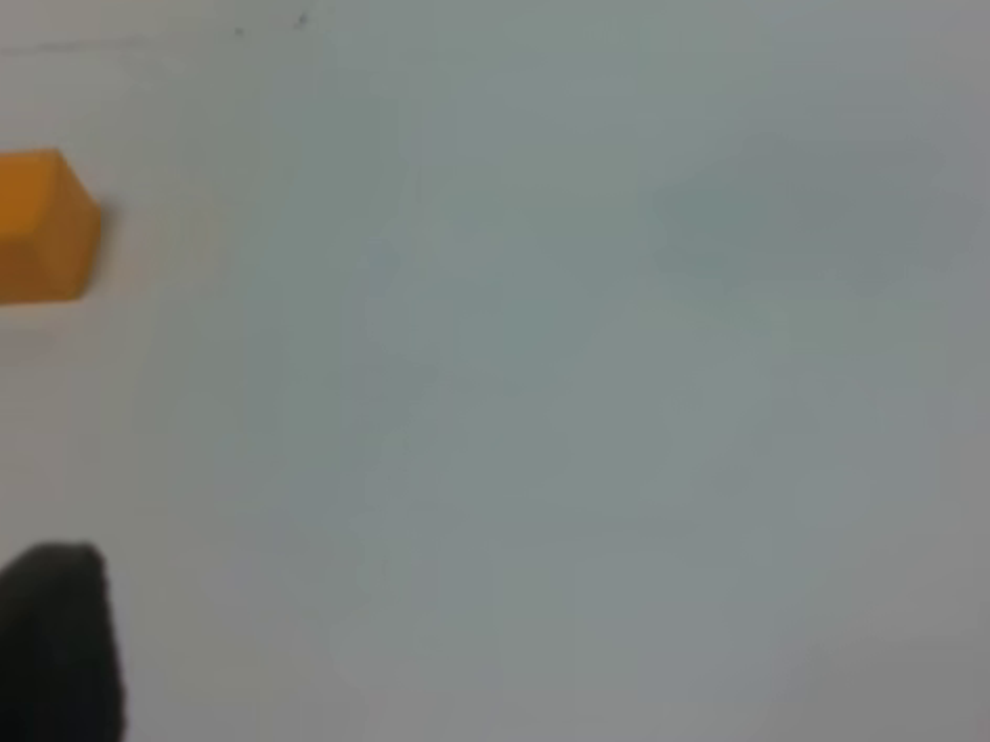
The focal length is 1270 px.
the orange cube at pixel x=15, y=225 depth value: 43.7 centimeters.
hand lateral shift for the orange cube at pixel x=15, y=225: 16.0 centimeters to the left.
